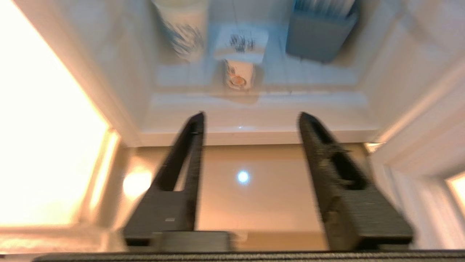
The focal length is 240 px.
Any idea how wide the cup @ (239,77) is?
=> 0.041 m
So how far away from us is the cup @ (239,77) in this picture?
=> 0.328 m
